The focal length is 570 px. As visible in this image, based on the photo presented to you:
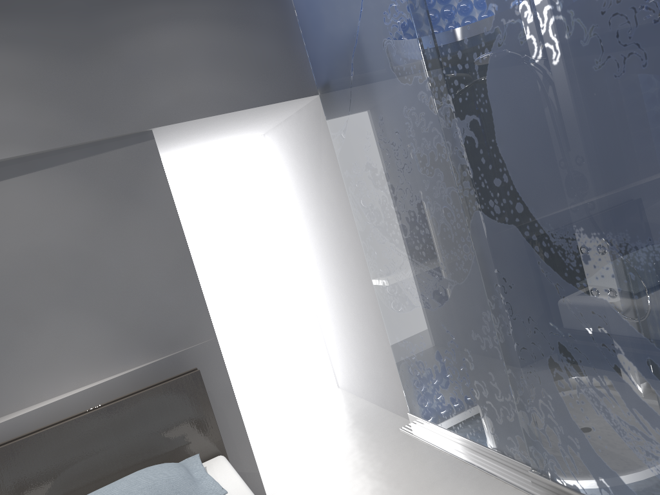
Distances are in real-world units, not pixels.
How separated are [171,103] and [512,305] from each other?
1.89 m

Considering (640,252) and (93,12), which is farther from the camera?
(93,12)

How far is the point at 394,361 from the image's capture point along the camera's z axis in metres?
3.41

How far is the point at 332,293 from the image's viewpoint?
395 centimetres

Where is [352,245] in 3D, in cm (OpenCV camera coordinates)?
(13, -1, 345)

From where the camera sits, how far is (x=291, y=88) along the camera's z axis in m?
3.16

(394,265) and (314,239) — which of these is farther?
(314,239)

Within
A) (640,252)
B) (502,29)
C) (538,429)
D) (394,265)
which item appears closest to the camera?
(640,252)

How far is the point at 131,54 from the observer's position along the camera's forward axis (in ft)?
9.18

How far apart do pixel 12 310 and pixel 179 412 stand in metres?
0.88

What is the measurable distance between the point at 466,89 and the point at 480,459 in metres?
1.77

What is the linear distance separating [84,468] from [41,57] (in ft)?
6.08

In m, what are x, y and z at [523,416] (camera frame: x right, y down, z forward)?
(0.80, 0.70, 2.38)

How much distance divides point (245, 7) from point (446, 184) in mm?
1532

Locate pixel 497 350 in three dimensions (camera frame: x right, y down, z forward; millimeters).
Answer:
(717, 439, 2441)

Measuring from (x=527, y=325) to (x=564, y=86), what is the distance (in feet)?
3.00

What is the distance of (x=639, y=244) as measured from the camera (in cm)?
166

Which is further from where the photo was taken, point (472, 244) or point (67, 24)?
point (67, 24)

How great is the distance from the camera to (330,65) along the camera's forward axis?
9.81 ft

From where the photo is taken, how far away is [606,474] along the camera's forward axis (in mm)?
2052

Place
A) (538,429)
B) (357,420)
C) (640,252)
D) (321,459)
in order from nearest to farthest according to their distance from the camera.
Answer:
(640,252) < (538,429) < (321,459) < (357,420)

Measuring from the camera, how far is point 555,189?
6.14ft

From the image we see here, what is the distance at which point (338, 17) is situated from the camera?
2.79 meters
